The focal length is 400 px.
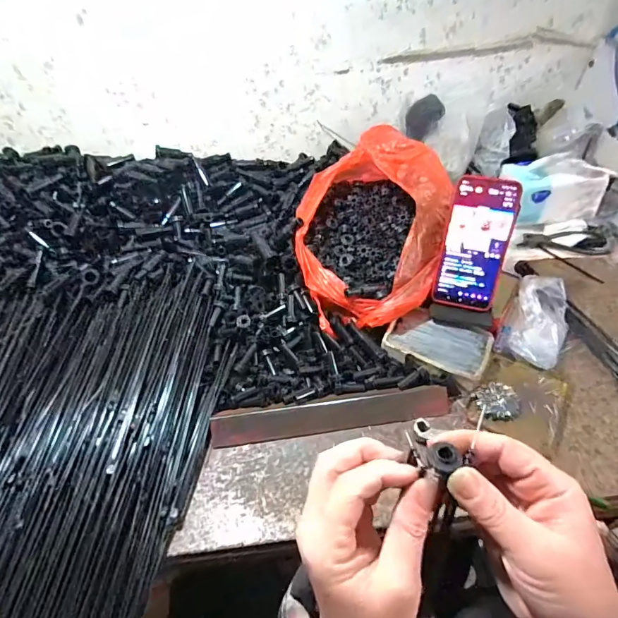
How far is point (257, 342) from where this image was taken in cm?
54.4

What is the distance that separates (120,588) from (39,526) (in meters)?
0.11

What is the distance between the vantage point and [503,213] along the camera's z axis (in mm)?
500

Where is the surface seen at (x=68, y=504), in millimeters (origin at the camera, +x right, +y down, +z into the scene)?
(-251, 203, 418)

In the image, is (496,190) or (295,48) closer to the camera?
(496,190)

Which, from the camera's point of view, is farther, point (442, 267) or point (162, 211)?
point (162, 211)

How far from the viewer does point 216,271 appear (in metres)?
0.60

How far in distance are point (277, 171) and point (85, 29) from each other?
14.39 inches

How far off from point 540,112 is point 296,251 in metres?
0.55

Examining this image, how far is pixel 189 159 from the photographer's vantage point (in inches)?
29.80

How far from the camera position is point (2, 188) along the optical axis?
67.3 centimetres

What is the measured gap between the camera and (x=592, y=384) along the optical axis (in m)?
0.52

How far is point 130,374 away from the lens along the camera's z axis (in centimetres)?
49.6

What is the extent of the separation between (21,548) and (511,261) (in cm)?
77.4

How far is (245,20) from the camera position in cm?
64.0

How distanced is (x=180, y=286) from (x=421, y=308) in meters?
0.35

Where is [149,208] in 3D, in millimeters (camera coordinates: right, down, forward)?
(-291, -183, 732)

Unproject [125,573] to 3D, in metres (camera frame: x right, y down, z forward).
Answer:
(-0.175, 0.253, 0.384)

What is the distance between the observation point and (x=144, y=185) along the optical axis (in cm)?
72.6

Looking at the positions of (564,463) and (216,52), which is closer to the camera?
(564,463)

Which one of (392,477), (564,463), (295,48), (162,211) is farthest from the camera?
(162,211)

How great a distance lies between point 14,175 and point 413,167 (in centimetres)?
66.2

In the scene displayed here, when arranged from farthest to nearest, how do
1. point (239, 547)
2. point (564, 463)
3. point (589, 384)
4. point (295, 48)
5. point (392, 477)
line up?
1. point (295, 48)
2. point (589, 384)
3. point (564, 463)
4. point (239, 547)
5. point (392, 477)
